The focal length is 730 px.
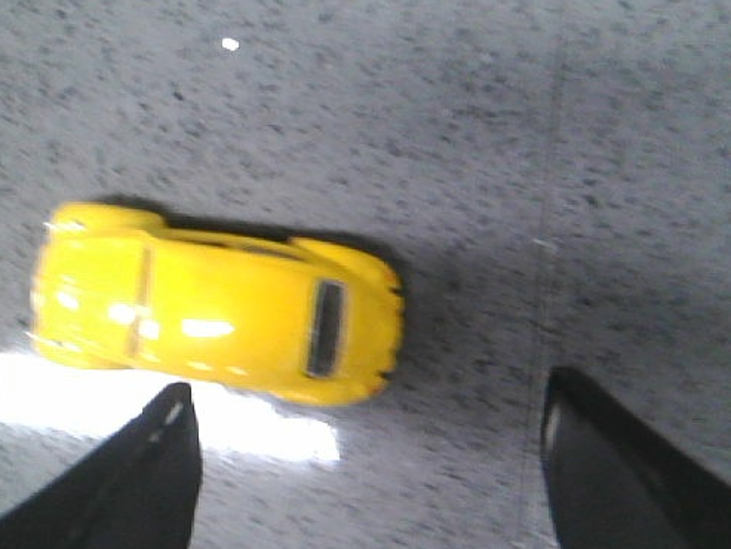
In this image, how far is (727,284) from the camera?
23.0cm

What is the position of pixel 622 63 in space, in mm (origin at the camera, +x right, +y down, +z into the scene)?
(82, -68, 231)

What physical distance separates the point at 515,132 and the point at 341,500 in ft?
0.416

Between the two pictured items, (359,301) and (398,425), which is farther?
(398,425)

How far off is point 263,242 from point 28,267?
3.22 inches

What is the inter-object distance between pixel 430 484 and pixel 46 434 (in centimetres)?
11.9

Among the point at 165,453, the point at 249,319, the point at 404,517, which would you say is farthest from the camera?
the point at 404,517

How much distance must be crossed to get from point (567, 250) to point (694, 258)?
0.130 ft

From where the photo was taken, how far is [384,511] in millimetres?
229

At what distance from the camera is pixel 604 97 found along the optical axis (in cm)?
23.1

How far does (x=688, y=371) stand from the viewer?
0.753 feet

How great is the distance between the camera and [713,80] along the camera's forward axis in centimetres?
23.1

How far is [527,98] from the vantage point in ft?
0.756

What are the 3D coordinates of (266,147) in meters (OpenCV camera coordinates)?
(-0.032, -0.040, 0.230)

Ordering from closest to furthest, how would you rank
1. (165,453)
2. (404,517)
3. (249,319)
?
1. (165,453)
2. (249,319)
3. (404,517)

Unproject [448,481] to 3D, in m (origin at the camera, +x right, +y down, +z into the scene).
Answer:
(0.026, 0.063, 0.229)

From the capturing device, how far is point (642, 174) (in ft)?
0.755

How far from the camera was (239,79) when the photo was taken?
0.756 feet

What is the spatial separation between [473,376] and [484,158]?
0.225ft

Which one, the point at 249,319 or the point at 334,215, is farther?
the point at 334,215

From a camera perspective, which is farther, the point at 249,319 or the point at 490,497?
the point at 490,497

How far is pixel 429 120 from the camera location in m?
0.230

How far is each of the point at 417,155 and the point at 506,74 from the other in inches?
1.51
